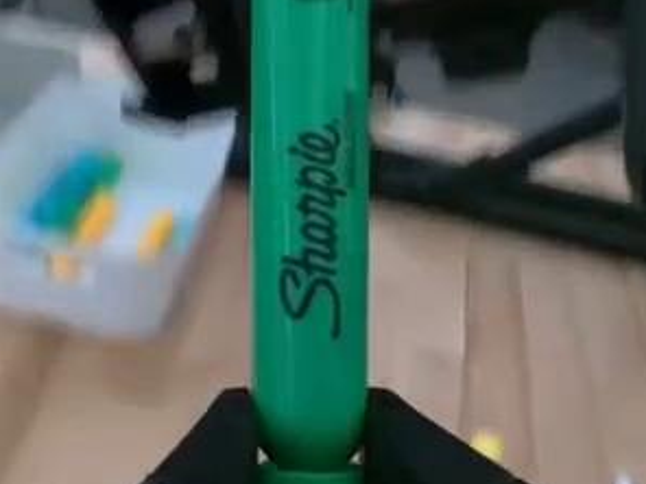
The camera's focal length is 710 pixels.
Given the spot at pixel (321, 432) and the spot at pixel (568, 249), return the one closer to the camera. the spot at pixel (321, 432)
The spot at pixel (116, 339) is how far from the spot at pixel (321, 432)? approximately 37.2 cm
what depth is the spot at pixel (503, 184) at approximately 63.9 cm
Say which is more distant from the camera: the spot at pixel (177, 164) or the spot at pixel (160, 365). the spot at pixel (177, 164)
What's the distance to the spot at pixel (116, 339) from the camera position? approximately 44.2 cm
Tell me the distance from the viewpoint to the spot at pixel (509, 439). approximately 44.6 cm
